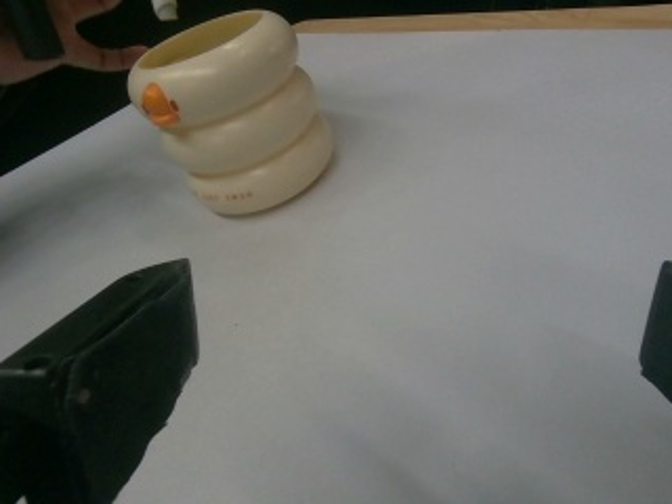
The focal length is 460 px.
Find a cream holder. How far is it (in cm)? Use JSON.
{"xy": [221, 89], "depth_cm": 23.7}
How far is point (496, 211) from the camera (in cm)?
23.5
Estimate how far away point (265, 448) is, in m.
0.174
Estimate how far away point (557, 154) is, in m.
0.255
